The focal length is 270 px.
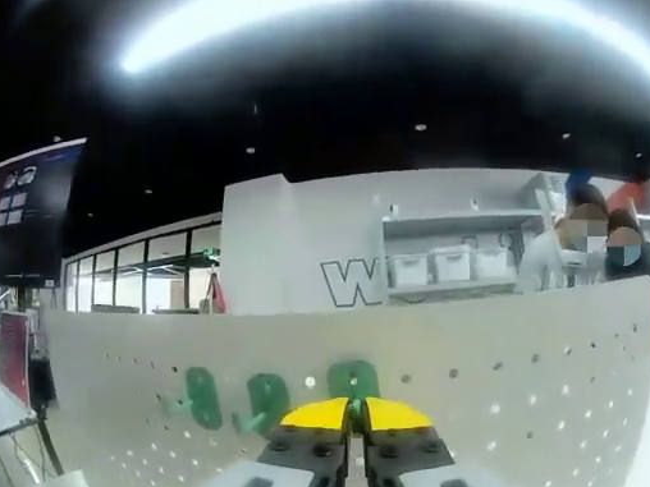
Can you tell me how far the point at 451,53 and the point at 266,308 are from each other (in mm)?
2753

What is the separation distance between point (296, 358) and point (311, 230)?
2722 mm

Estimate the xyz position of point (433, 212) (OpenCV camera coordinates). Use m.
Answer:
(0.852, -0.258, 2.030)

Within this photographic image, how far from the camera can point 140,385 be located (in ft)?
0.517

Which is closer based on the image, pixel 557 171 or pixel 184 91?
pixel 184 91

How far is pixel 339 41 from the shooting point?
4.801 ft

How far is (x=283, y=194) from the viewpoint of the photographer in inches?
114.94

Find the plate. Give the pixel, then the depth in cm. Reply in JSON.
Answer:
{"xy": [517, 380], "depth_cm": 10.6}

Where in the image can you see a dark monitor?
[30,207]

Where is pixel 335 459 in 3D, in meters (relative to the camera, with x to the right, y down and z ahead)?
(0.001, 0.060, 0.058)

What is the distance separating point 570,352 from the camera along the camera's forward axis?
3.95 inches

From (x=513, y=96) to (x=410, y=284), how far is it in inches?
74.84

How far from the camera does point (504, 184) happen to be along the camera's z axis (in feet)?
7.998

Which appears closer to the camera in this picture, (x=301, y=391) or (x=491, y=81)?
(x=301, y=391)

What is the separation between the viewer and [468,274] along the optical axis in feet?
5.939

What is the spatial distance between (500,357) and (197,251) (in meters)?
4.224

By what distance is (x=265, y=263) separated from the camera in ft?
8.904

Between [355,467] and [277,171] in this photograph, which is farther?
[277,171]

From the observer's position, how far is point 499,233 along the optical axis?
7.794ft
